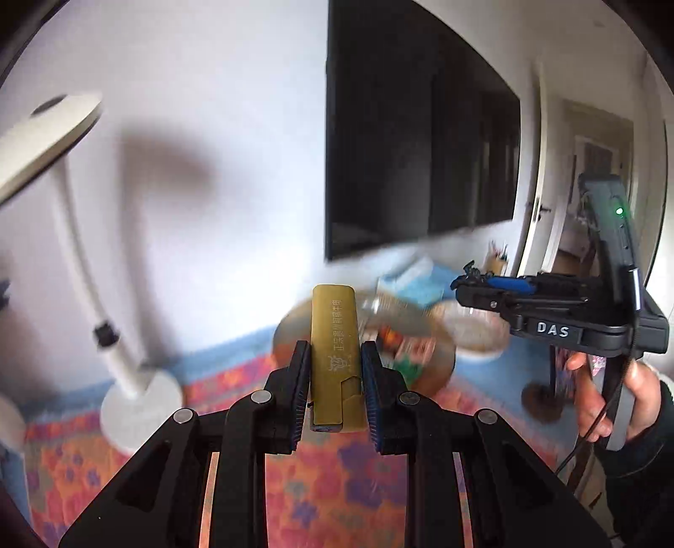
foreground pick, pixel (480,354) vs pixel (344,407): Pixel (344,407).
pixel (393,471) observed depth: 24.3 cm.
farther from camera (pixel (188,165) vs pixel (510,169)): Pixel (510,169).
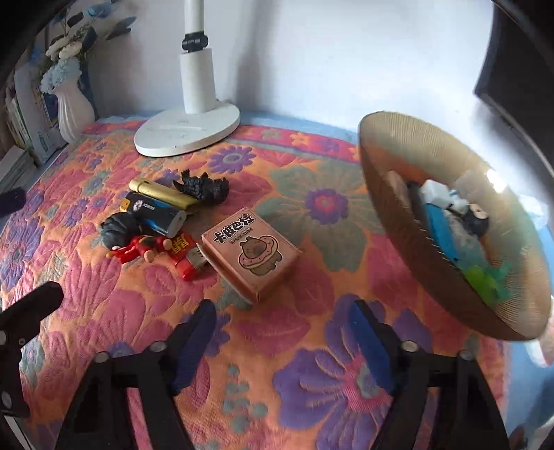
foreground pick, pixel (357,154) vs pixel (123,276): Pixel (123,276).
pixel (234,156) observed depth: 22.9 cm.
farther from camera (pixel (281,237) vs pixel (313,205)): Pixel (313,205).
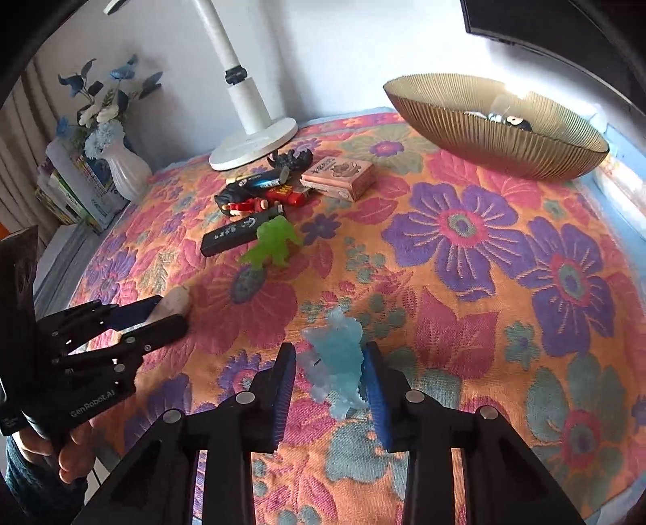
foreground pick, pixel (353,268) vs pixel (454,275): Pixel (454,275).
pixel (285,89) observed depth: 35.2 cm.
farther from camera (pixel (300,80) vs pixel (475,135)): Pixel (300,80).
